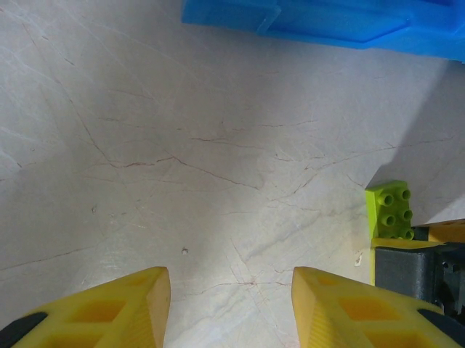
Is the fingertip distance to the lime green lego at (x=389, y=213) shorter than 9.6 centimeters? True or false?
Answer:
False.
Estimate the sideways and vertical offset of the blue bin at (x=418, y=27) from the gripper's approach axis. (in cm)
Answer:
10 centimeters right / 8 centimeters up.
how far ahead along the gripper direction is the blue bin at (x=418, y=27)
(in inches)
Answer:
4 inches.
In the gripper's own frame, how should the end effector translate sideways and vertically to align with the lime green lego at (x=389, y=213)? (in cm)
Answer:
12 centimeters right / 5 centimeters down.
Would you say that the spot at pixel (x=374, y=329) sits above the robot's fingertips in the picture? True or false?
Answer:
False.
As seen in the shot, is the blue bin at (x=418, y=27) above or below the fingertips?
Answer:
Above.
